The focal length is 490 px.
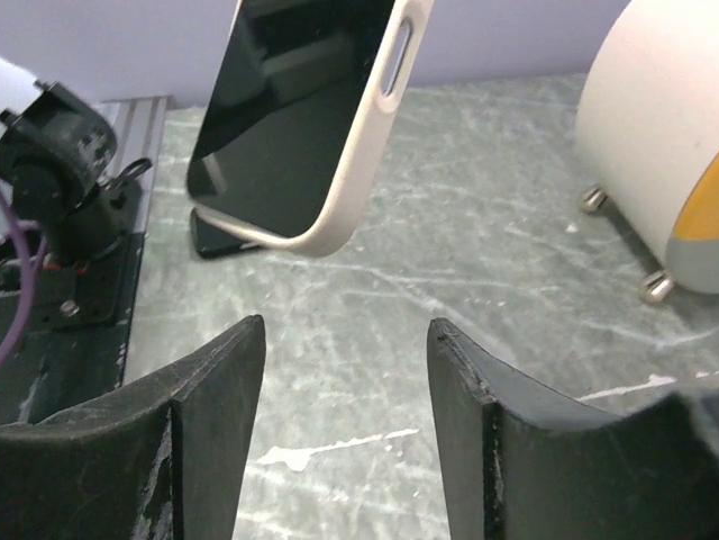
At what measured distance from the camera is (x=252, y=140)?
139 millimetres

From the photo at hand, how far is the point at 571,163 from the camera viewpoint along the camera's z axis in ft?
1.901

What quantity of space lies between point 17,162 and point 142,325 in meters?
0.156

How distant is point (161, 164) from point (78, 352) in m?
0.264

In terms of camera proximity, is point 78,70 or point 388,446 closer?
point 388,446

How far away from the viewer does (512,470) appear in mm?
65

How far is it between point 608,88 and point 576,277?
16.8cm

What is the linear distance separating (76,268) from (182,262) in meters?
0.092

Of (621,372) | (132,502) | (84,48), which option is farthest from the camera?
(84,48)

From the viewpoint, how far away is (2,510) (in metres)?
0.047

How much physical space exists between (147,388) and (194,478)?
0.061ft

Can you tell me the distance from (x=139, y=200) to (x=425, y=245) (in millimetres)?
314

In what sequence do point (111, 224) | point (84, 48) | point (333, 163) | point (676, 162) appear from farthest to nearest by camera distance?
point (84, 48)
point (111, 224)
point (676, 162)
point (333, 163)

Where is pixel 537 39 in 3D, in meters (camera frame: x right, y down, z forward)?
(0.263, -0.339, 0.711)

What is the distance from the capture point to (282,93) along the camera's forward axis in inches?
5.32

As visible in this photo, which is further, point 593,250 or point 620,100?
point 593,250

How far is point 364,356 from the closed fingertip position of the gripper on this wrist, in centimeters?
25.6

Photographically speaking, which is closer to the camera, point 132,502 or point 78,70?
point 132,502

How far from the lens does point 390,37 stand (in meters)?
0.114

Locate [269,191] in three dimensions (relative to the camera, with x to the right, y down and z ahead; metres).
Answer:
(-0.024, -0.021, 0.130)

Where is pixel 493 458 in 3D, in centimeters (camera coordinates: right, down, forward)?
(2.1, 2.9, 7.4)

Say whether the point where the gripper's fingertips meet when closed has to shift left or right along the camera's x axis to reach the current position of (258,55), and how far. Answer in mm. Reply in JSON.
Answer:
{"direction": "left", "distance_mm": 26}

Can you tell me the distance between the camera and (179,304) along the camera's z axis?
1.435 ft

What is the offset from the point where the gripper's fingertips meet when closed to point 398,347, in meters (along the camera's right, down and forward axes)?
(0.036, 0.046, 0.256)

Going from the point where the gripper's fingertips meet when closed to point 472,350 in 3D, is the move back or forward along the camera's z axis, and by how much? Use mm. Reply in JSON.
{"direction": "back", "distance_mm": 39}

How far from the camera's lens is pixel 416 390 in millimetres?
378

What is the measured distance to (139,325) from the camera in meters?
0.421
